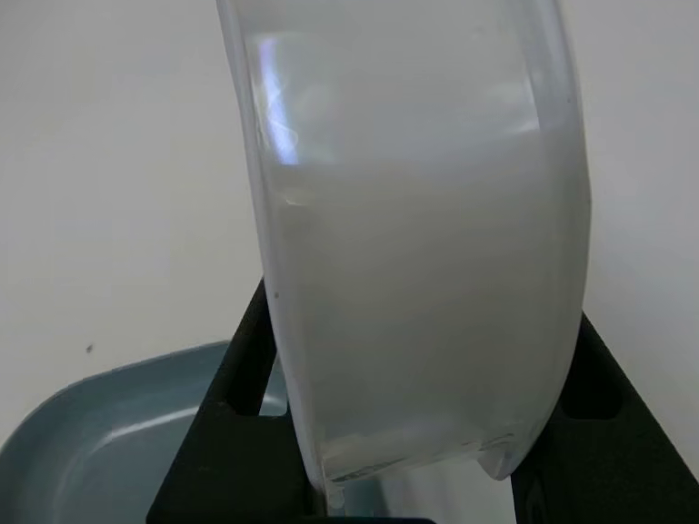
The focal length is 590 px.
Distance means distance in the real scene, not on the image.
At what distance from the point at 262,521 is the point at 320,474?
0.011 metres

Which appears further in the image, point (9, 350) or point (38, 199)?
point (38, 199)

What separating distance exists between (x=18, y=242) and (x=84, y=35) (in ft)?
0.483

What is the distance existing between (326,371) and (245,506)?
0.017 m

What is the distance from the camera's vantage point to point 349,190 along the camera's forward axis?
6.3cm

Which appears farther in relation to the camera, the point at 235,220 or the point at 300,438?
the point at 235,220

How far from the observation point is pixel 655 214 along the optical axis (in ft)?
0.905

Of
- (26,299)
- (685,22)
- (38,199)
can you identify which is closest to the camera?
(26,299)

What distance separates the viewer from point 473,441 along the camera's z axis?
0.253 ft

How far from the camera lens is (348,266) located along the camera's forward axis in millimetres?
65

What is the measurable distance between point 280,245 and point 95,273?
23.5cm

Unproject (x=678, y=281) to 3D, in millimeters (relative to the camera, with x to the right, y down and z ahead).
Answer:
(145, 9, 258)

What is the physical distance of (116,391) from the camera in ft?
0.736

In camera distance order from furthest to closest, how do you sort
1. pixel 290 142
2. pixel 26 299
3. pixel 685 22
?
pixel 685 22 → pixel 26 299 → pixel 290 142

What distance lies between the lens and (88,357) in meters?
0.251

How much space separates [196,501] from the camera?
6.5 cm

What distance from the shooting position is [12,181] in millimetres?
301

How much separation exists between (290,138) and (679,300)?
0.799ft

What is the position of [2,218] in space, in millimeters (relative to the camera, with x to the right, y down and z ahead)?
(-172, -22, 290)

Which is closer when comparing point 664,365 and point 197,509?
point 197,509

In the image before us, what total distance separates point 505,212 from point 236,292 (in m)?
0.210

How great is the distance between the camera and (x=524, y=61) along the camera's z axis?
0.215 feet

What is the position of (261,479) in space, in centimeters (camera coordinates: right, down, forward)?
(-1.0, 2.5, 6.8)
